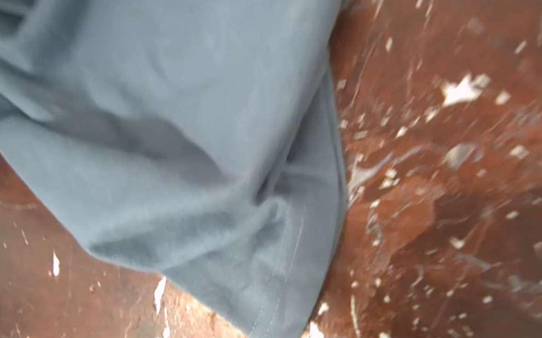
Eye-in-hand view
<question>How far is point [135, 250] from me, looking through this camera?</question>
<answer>approx. 0.140 metres</answer>
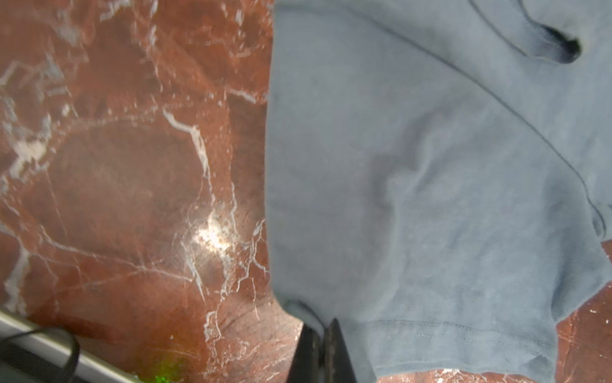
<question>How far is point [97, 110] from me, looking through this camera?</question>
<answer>approx. 0.137 metres</answer>
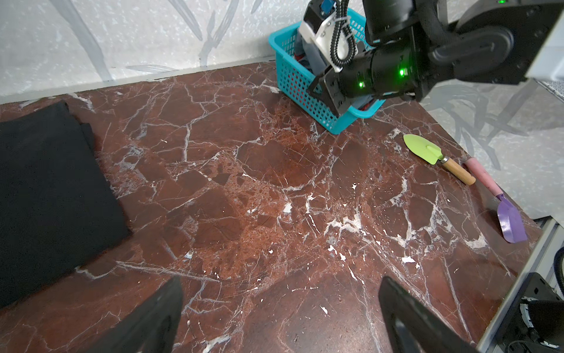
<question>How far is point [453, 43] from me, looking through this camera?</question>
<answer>approx. 0.184 metres</answer>
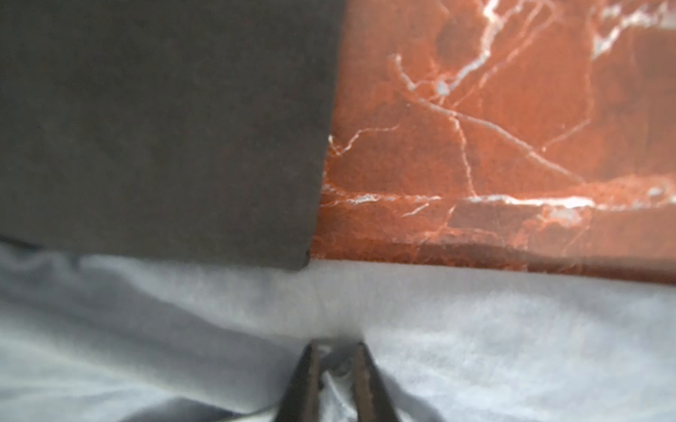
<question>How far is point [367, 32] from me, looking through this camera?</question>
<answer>approx. 0.076 metres</answer>
